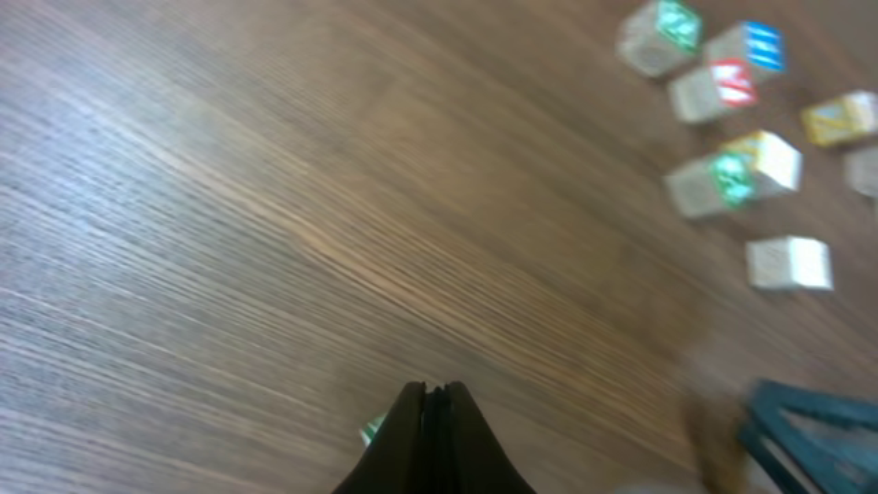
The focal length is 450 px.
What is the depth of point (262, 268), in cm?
18.9
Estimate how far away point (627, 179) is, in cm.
27.0
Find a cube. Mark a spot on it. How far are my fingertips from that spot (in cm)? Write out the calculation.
Where the fingertips would meet: pixel (435, 406), depth ≈ 9.5 cm
Cube: pixel (788, 260), depth ≈ 27.9 cm
Ahead = object depth − fingertip depth = 27.9 − 9.5 = 18.4 cm
Right of the fingertips ≈ 22.2 cm
Down from the fingertips ≈ -2.6 cm
Straight-line distance = √(ahead² + right² + down²) = √(18.4² + 22.2² + (-2.6)²) = 29.0 cm
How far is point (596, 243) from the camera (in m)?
0.255
